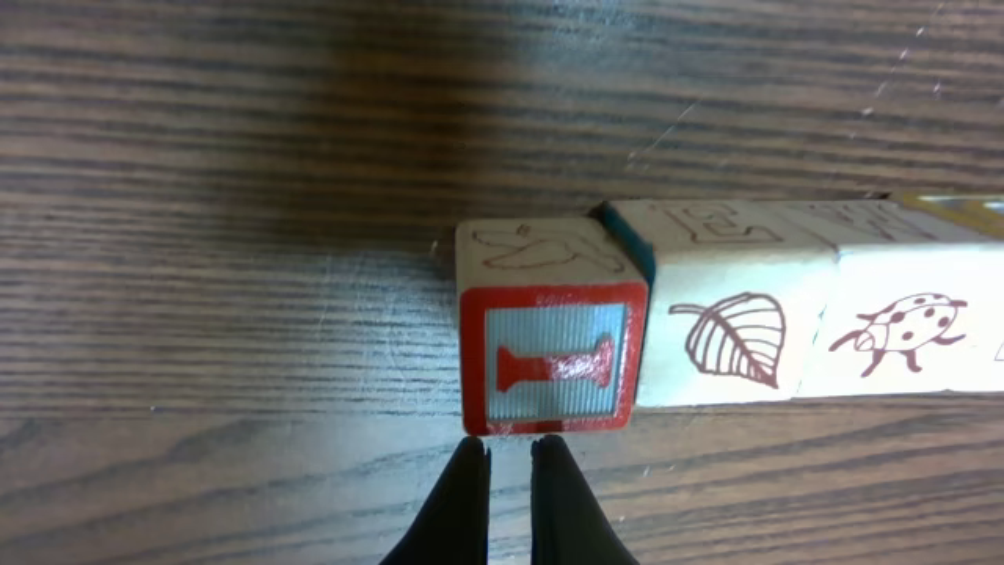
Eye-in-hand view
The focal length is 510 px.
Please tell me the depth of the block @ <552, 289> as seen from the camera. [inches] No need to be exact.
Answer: about 3 inches
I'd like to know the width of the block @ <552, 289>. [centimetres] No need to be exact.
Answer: about 3 centimetres
